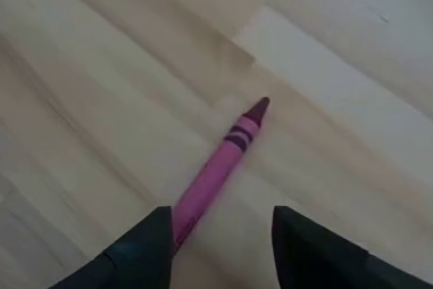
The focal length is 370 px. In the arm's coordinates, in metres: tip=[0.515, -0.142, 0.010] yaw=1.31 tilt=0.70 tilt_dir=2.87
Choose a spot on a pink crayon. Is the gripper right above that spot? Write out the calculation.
Pink crayon: at (213, 173)
Spot straight below the gripper: (222, 225)
Gap right in the image: about -0.003 m
Gap up in the image: about 0.016 m
Image right, in the arm's axes = (cos(yaw), sin(yaw)) = (cos(1.31), sin(1.31)) = (0.258, 0.966)
Image up, in the arm's axes = (-sin(yaw), cos(yaw)) = (-0.966, 0.258)
Move = gap right * image right + gap up * image up = -0.003 * (0.258, 0.966) + 0.016 * (-0.966, 0.258) = (-0.016, 0.001) m
New position = tip + move = (0.515, -0.142) + (-0.016, 0.001) = (0.499, -0.141) m
Distance to move = sqrt((-0.016)^2 + 0.001^2) = 0.016 m
Lined up (within 0.02 m)? 0.016 < 0.02, so yes
